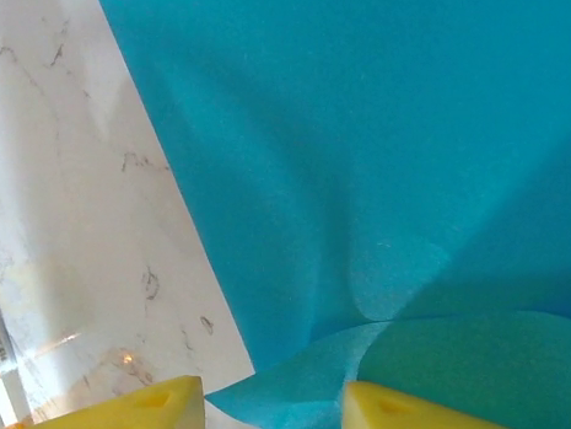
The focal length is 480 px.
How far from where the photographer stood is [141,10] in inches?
3.95

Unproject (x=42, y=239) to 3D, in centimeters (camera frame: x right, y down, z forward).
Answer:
(-10.3, 1.0, 20.2)

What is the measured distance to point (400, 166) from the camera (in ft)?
0.22

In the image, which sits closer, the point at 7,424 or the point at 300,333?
the point at 300,333

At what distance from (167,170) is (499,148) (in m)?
0.08

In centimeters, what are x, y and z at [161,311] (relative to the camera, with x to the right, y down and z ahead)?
(-3.7, 2.9, 14.2)

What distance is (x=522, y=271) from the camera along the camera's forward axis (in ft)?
0.20

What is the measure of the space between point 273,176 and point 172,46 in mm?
35

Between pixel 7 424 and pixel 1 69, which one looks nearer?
pixel 1 69

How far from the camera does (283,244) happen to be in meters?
0.09

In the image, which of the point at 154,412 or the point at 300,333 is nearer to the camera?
the point at 154,412

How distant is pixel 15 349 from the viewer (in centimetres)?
33.1

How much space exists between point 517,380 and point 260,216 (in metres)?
0.05

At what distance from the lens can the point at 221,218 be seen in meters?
0.10

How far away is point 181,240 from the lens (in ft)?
0.39

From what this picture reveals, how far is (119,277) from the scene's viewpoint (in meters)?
0.15
